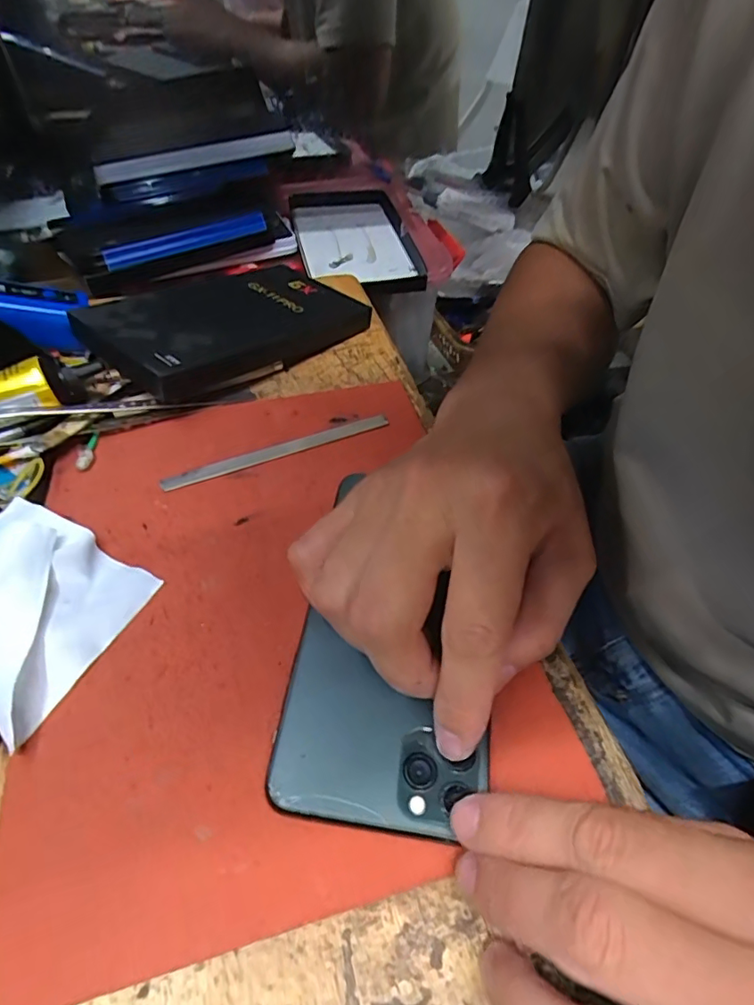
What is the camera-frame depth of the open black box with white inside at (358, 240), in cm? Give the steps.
Edges: (289, 197), (426, 287)
Actual size across the line of sight ≈ 16.2 cm
Size in pixels = √((426 − 289)² + (287 − 197)²) = 164 px
Focal length ≈ 530 px
Distance = focal length × actual size ÷ size in pixels = 530 × 16.2 ÷ 164 = 52.4 cm
